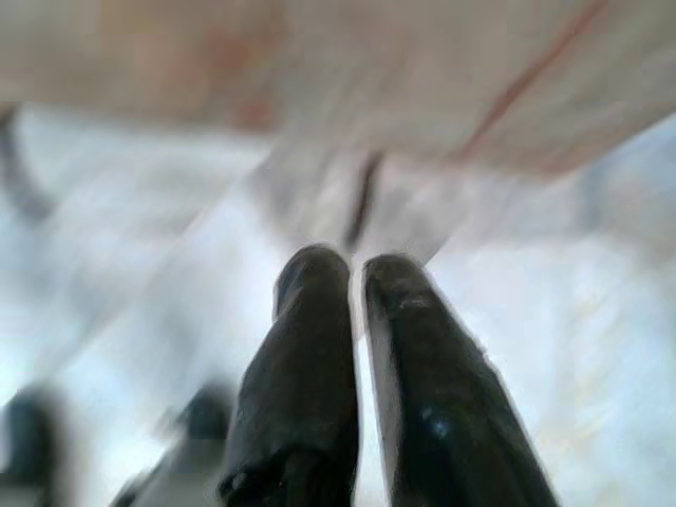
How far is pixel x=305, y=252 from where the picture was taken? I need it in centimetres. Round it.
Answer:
approx. 11 cm
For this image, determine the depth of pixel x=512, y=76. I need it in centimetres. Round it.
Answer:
approx. 33 cm
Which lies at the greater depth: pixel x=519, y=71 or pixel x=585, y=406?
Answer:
pixel x=585, y=406
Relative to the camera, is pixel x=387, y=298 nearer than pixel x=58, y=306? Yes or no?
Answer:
yes
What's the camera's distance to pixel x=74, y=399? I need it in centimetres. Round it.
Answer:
approx. 60 cm
